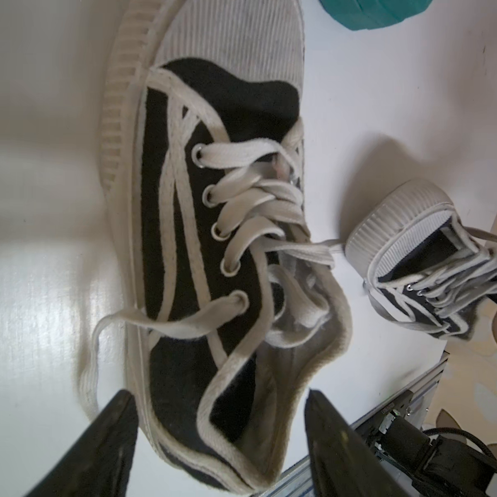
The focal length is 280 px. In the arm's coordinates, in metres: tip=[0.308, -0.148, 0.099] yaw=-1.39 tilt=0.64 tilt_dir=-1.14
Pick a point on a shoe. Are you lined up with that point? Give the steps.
Shoe: at (425, 266)
Going straight down, the gripper lands at: (202, 382)
Offset right in the image: about 0.242 m
Offset up in the image: about -0.018 m (measured parallel to the ground, though from here the point appears above the landing spot)
Image right, in the arm's axes = (cos(yaw), sin(yaw)) = (cos(-1.39), sin(-1.39)) = (0.180, -0.984)
Image up, in the arm's axes = (-sin(yaw), cos(yaw)) = (0.984, 0.180)
Move = offset right * image right + offset up * image up = 0.242 * (0.180, -0.984) + (-0.018) * (0.984, 0.180) = (0.026, -0.241) m
Goal = tip + move = (0.308, -0.148) + (0.026, -0.241) = (0.334, -0.389) m
Distance to move = sqrt(0.026^2 + (-0.241)^2) = 0.242 m
Lined up (within 0.02 m)? 0.242 >= 0.02, so no
